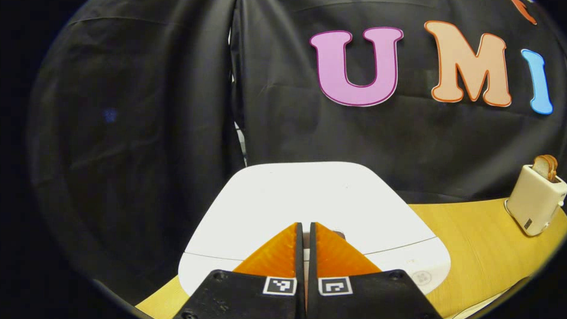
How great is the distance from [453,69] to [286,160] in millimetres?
648

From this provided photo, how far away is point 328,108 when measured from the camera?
0.572 meters

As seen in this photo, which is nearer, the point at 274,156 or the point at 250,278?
the point at 250,278

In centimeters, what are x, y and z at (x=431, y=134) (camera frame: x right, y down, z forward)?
(43.4, -7.3, 43.8)

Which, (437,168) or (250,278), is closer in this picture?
(250,278)

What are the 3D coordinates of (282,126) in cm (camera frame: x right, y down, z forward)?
(-0.5, -13.0, 65.4)

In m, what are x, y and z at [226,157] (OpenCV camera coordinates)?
(-0.209, -0.006, 0.681)

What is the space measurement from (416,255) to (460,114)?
52.9 centimetres

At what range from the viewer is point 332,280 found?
0.069m

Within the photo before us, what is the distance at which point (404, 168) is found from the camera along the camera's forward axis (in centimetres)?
52.9

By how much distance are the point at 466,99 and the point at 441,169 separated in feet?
0.885

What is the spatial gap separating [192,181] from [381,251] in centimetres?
58.5

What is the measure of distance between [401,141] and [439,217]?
0.924 feet

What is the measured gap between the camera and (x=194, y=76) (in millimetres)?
505

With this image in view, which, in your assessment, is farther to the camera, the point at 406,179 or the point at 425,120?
the point at 406,179

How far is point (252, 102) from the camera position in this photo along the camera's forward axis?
0.643m

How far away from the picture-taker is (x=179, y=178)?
1.732 ft

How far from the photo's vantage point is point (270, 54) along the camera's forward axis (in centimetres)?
58.8

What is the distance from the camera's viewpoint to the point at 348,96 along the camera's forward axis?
52.1 centimetres

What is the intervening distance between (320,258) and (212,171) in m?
0.596

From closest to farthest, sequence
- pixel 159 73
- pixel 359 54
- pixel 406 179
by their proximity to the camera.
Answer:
pixel 159 73, pixel 359 54, pixel 406 179

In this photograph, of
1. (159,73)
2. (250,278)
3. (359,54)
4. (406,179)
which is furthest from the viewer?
(406,179)

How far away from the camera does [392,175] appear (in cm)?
55.7
